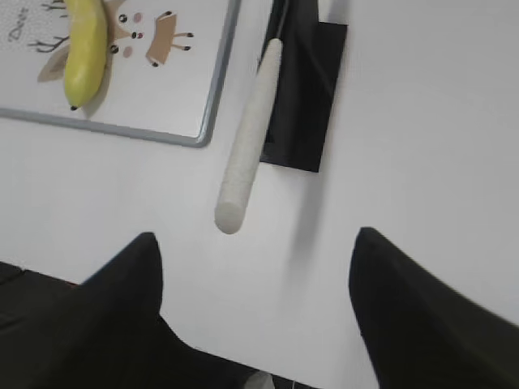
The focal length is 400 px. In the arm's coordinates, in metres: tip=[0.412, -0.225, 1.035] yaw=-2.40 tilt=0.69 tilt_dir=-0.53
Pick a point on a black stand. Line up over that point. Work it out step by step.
Black stand: pixel (304, 97)
Where the gripper would land: (319, 267)
Gap right in the image ≈ -0.006 m
Gap up in the image ≈ 0.161 m
Image right, in the arm's axes = (cos(yaw), sin(yaw)) = (cos(-2.40), sin(-2.40)) = (-0.737, -0.675)
Image up, in the arm's axes = (-sin(yaw), cos(yaw)) = (0.675, -0.737)
Move = gap right * image right + gap up * image up = -0.006 * (-0.737, -0.675) + 0.161 * (0.675, -0.737) = (0.113, -0.115) m
Target = tip + move = (0.412, -0.225) + (0.113, -0.115) = (0.525, -0.340) m
Length of the move = sqrt(0.113^2 + (-0.115)^2) = 0.161 m
Lined up already (within 0.02 m)? 0.161 >= 0.02, so no
